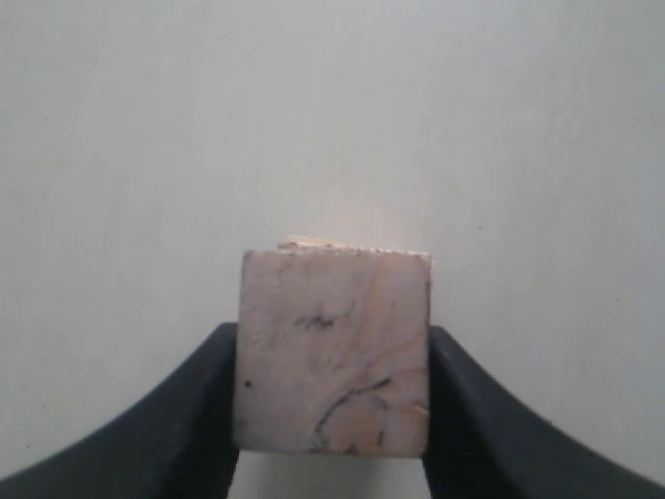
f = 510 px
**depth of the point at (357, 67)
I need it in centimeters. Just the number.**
37.4

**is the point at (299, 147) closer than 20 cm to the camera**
No.

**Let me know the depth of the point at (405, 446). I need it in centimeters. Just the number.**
7.0

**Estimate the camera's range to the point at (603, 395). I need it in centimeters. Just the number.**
32.8

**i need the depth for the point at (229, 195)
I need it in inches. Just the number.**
14.1

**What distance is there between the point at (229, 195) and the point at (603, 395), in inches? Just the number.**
10.9

